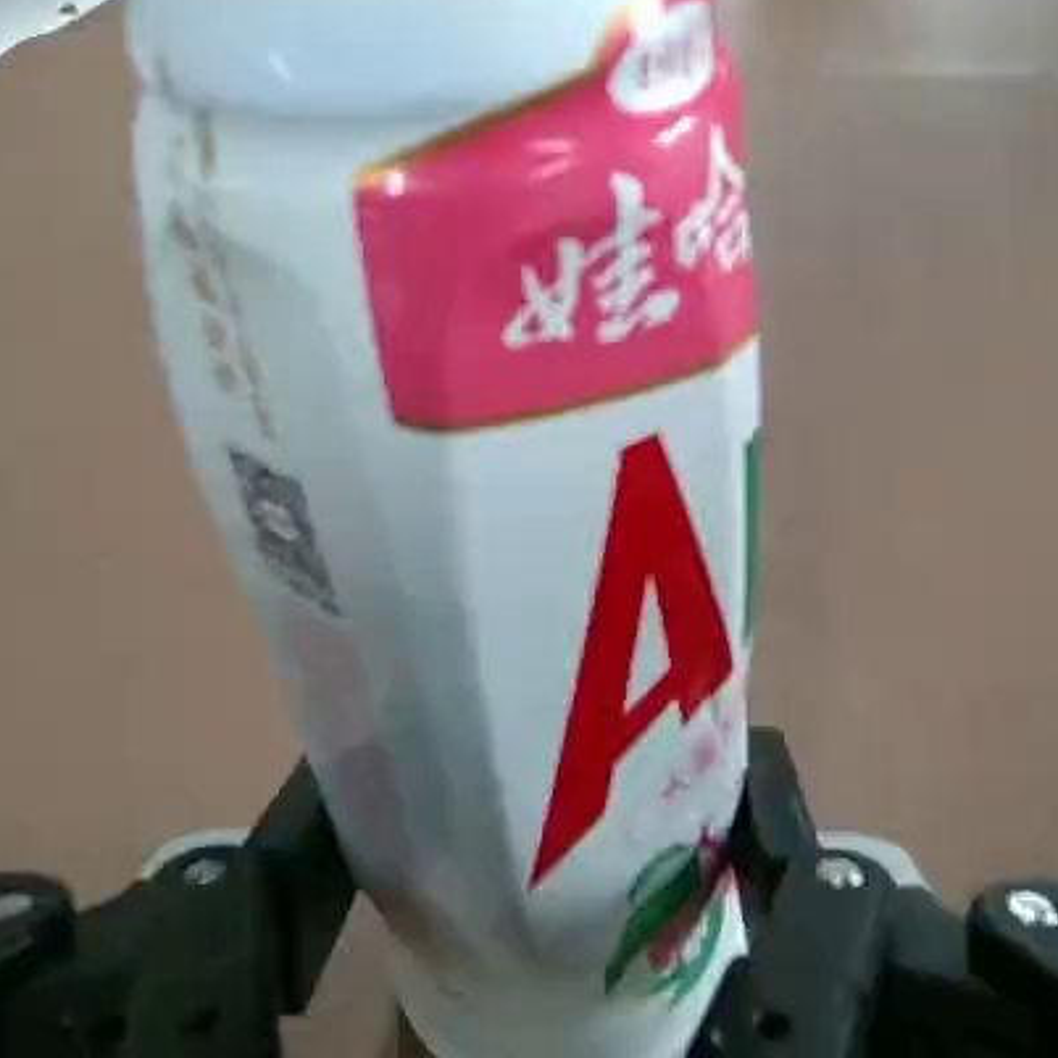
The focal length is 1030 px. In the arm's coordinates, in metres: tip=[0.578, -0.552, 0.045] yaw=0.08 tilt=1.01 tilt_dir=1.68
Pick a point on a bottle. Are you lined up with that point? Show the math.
Bottle: at (443, 230)
Going straight down, the gripper lands at: (580, 913)
Gap right in the image ≈ 0.005 m (as if seen from straight overhead; perspective puts the point's pixel left of the landing spot)
Gap up in the image ≈ -0.030 m (as if seen from straight overhead; perspective puts the point's pixel above the landing spot)
Image right, in the arm's axes = (cos(yaw), sin(yaw)) = (cos(0.08), sin(0.08)) = (0.997, 0.080)
Image up, in the arm's axes = (-sin(yaw), cos(yaw)) = (-0.080, 0.997)
Move = gap right * image right + gap up * image up = 0.005 * (0.997, 0.080) + (-0.030) * (-0.080, 0.997) = (0.007, -0.030) m
Goal = tip + move = (0.578, -0.552) + (0.007, -0.030) = (0.585, -0.582) m
Length of the move = sqrt(0.007^2 + (-0.030)^2) = 0.031 m
Lined up (within 0.02 m)? 0.031 >= 0.02, so no
